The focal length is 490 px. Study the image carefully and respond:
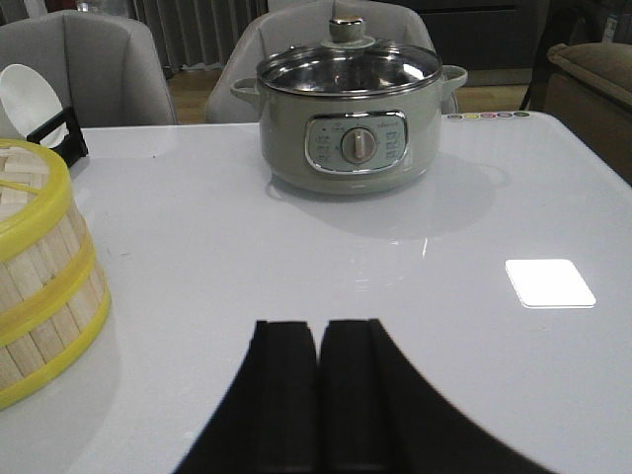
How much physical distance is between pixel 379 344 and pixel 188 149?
2.355 ft

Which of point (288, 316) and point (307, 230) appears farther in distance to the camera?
point (307, 230)

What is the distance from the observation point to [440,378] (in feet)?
1.224

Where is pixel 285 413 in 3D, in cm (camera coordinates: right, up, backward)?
(-0.5, -3.2, -8.4)

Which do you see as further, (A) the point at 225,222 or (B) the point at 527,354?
(A) the point at 225,222

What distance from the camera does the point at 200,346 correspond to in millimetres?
420

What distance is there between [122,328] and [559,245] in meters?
0.444

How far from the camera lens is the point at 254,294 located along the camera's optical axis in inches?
18.50

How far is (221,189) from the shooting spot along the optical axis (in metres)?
0.660

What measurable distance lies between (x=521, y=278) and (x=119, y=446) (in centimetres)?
37.4

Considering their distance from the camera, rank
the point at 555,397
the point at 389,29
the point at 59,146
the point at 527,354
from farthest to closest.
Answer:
the point at 389,29, the point at 59,146, the point at 527,354, the point at 555,397

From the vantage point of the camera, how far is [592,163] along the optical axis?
2.195 feet

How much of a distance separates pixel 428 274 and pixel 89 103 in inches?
31.88

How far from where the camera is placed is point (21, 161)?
0.412m

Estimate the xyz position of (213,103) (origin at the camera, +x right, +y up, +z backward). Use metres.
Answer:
(-0.186, 0.229, -0.915)

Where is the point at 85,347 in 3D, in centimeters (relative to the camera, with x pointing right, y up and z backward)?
(-19.4, -10.4, -41.8)

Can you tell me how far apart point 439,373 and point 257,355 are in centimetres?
31.1

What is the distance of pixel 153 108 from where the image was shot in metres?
0.888

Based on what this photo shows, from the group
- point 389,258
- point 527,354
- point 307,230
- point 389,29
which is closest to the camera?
point 527,354

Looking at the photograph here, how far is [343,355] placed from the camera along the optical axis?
101 mm

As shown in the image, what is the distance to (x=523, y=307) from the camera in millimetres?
437

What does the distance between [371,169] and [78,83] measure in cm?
71.7
